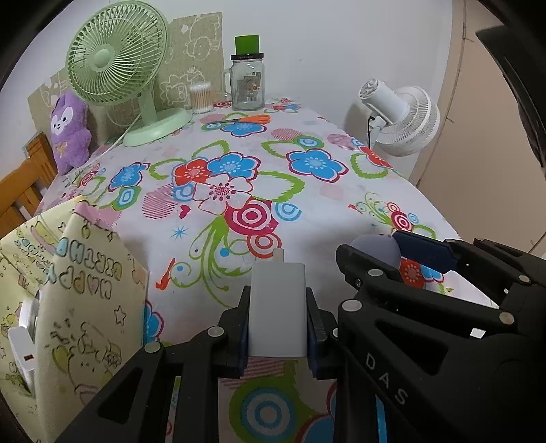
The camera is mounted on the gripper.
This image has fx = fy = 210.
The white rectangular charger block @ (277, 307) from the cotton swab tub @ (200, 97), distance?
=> 20.0 inches.
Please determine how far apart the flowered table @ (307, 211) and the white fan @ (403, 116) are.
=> 23.5 inches.
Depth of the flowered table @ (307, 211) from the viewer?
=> 8.3 inches.
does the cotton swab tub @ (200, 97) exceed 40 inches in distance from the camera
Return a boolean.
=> False
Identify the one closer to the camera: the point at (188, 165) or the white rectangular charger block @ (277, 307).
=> The white rectangular charger block @ (277, 307).
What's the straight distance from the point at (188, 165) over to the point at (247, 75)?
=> 10.4 inches.
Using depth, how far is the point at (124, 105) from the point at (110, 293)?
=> 21.7 inches.
